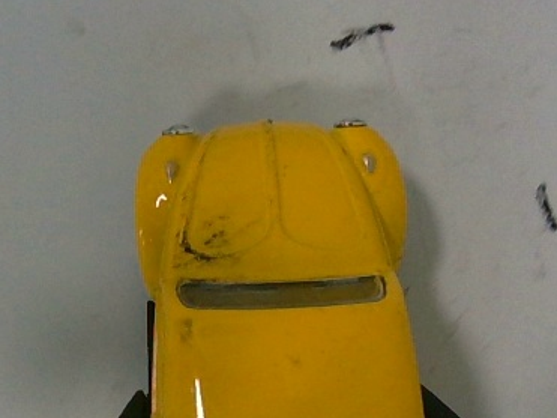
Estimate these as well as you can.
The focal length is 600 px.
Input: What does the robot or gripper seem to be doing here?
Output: It seems to be picking up or positioning itself over a toy car, though a single photo can't confirm which.
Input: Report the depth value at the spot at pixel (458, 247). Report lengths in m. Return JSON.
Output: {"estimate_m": 0.128}
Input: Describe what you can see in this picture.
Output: A yellow toy car with a rounded hood and a narrow windshield is seen from above on a pale grey or white surface. The paint on its hood has some dark scuffs, and there are a couple of black marks on the surface nearby. Small dark parts show at the bottom edge on both sides of the car.
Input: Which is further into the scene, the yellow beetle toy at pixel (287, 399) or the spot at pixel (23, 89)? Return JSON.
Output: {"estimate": "spot at pixel (23, 89)"}
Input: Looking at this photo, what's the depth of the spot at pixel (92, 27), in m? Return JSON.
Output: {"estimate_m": 0.139}
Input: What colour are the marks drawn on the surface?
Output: The marks on the surface are black.
